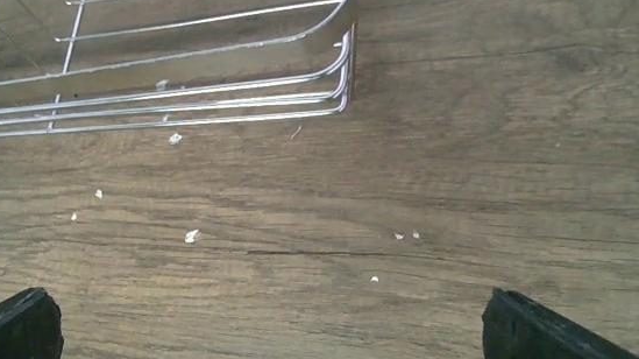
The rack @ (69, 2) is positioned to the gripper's left.
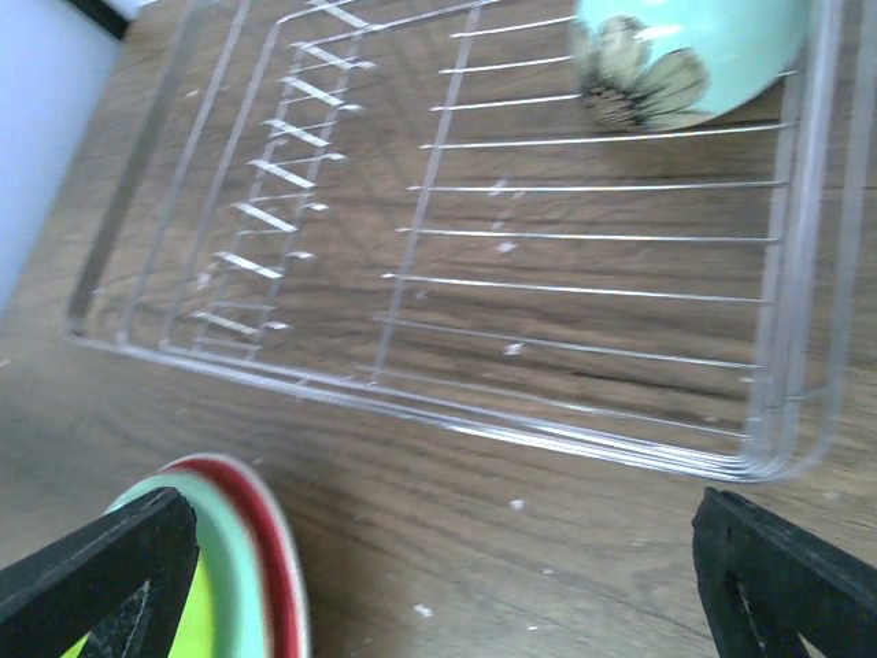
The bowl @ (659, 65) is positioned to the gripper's right.
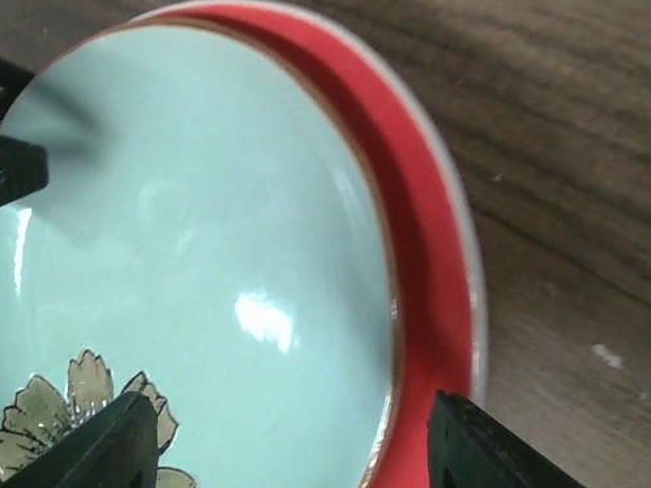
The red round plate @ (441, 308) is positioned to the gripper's right.
